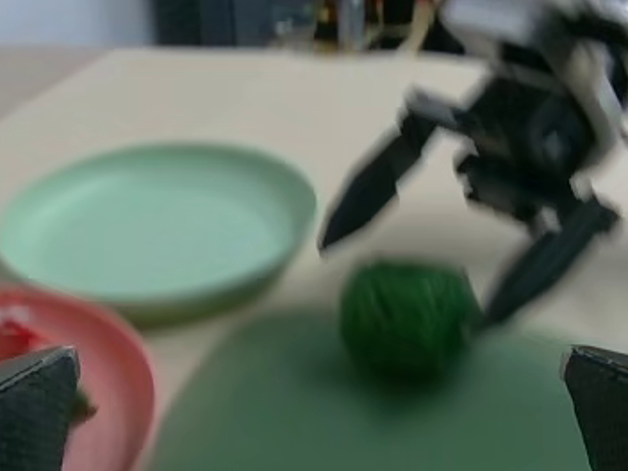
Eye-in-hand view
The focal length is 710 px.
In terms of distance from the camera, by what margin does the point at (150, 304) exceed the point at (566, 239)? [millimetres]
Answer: 68 millimetres
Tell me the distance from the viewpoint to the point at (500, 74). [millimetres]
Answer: 320 millimetres
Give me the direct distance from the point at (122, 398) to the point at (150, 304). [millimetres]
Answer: 62 millimetres
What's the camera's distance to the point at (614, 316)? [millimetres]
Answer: 345 millimetres
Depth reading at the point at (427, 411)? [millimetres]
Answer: 293 millimetres
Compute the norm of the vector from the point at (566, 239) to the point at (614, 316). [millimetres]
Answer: 96 millimetres
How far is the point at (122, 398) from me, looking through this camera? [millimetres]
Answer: 288 millimetres
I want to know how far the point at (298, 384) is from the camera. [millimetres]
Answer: 308 millimetres
